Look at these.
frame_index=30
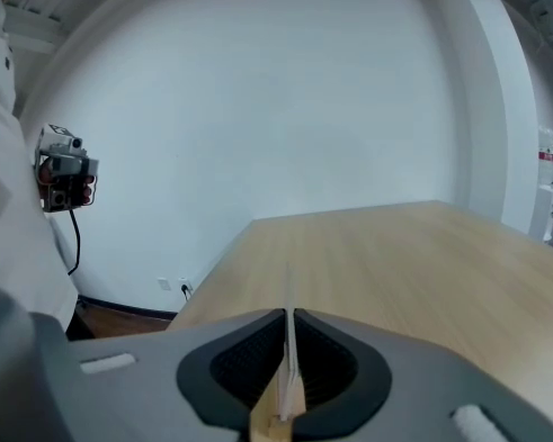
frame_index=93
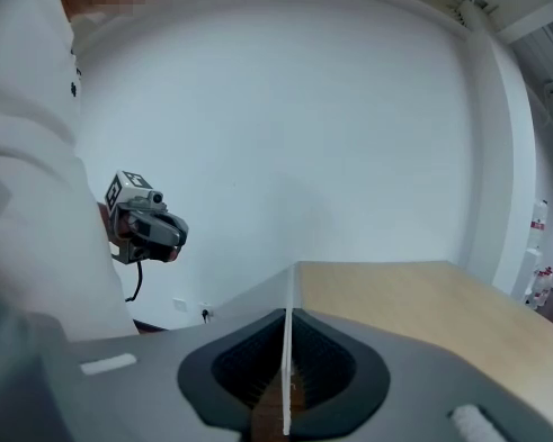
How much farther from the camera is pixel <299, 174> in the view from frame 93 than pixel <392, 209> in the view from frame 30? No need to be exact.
7 inches.
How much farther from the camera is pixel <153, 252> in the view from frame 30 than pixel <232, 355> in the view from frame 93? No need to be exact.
39 inches.
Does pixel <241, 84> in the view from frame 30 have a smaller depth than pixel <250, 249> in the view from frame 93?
Yes.
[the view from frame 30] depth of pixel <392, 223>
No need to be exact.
20 inches.
